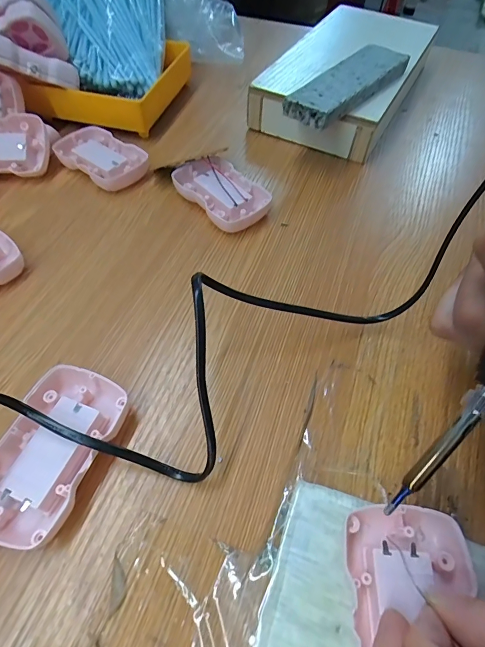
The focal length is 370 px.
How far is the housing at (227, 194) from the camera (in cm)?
32.5
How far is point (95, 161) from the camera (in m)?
0.34
